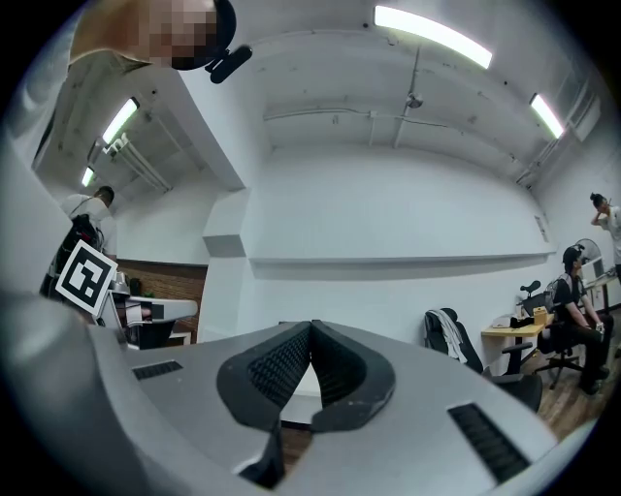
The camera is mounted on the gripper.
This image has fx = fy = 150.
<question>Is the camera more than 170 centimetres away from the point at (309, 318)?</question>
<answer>no</answer>
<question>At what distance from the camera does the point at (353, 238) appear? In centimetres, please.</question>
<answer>111.6 centimetres</answer>
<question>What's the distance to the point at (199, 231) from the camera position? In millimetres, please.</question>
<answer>1419 millimetres</answer>
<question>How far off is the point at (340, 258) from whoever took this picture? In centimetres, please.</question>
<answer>108.2 centimetres</answer>
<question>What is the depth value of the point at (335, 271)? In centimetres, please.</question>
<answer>119.6 centimetres</answer>
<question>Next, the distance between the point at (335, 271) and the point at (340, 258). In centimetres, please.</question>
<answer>16.7 centimetres</answer>
